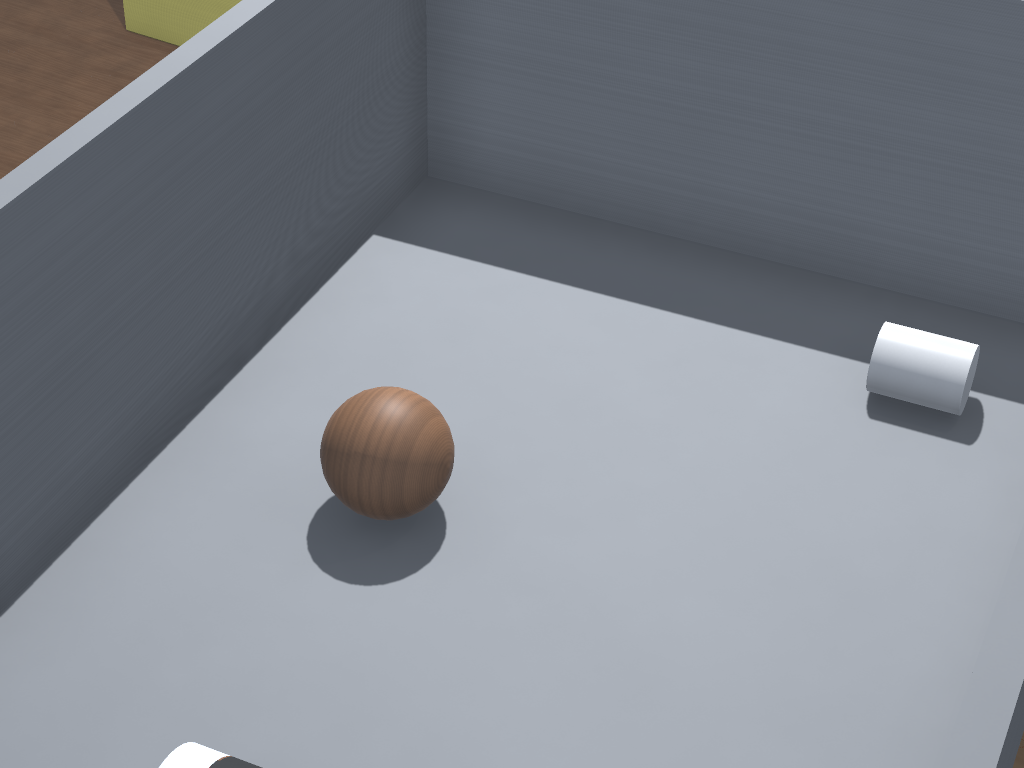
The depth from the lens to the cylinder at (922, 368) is 83.4 cm.
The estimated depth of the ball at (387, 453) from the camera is 74.7 cm.
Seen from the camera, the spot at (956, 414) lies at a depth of 84.3 cm.
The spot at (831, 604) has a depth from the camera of 74.7 cm.
